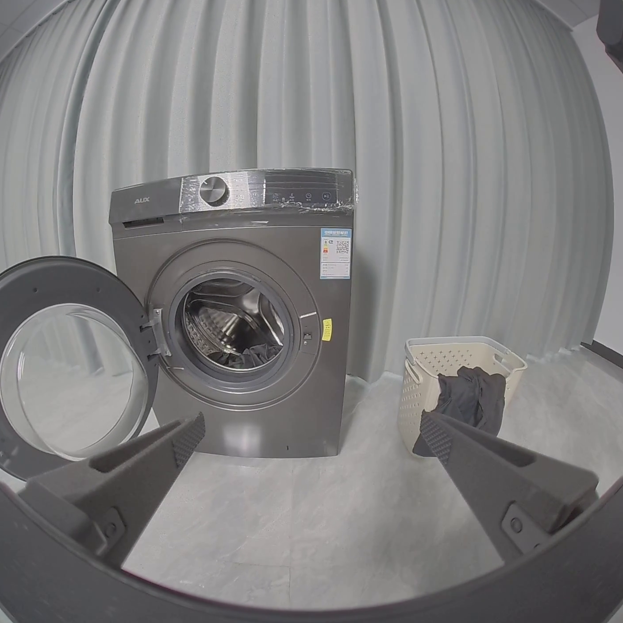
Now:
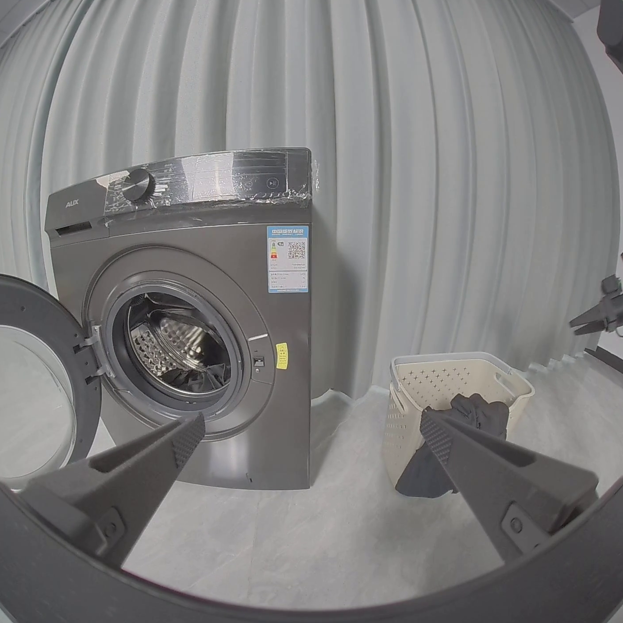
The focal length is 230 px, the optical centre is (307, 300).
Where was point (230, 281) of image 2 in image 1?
[289, 270]
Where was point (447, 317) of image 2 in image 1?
[451, 308]
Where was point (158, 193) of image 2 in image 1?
[233, 197]
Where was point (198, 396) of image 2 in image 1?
[243, 372]
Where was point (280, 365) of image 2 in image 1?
[325, 338]
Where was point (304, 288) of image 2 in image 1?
[347, 276]
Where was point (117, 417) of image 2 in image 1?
[168, 394]
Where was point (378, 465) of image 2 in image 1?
[395, 436]
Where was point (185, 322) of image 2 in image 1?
[226, 311]
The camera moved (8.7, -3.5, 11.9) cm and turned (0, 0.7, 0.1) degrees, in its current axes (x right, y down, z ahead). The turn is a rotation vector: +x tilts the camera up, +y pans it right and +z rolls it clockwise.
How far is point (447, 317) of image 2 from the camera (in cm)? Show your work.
In image 1: (451, 308)
Lens distortion: too large to triangulate
Depth by eye ≈ 87.8 cm
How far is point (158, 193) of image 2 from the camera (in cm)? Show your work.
In image 1: (233, 197)
Lens distortion: too large to triangulate
Depth by eye ≈ 32.5 cm
